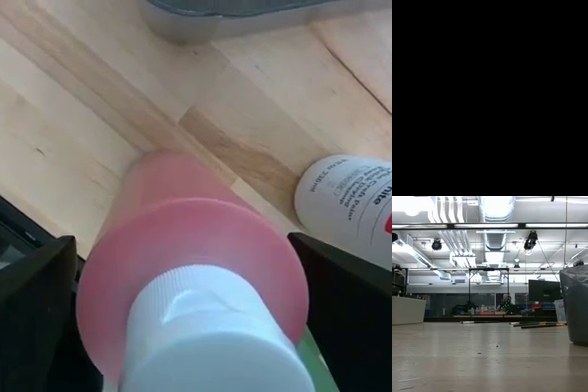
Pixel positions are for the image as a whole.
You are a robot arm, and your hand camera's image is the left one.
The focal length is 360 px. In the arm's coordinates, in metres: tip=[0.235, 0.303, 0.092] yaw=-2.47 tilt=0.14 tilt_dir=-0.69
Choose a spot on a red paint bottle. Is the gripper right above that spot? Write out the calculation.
Red paint bottle: at (185, 294)
Where the gripper would land: (180, 189)
Error right in the image: about -0.004 m
Error up in the image: about 0.013 m (measured in the arm's xy plane; from this camera angle, the point appears below the landing spot)
Image right, in the arm's axes = (cos(yaw), sin(yaw)) = (cos(-2.47), sin(-2.47)) = (-0.783, -0.622)
Image up, in the arm's axes = (-sin(yaw), cos(yaw)) = (0.622, -0.783)
Move = error right * image right + error up * image up = -0.004 * (-0.783, -0.622) + 0.013 * (0.622, -0.783) = (0.011, -0.008) m
New position = tip + move = (0.235, 0.303) + (0.011, -0.008) = (0.246, 0.295) m
Distance to move = sqrt(0.011^2 + (-0.008)^2) = 0.014 m
Lined up (within 0.02 m)? 0.014 < 0.02, so yes
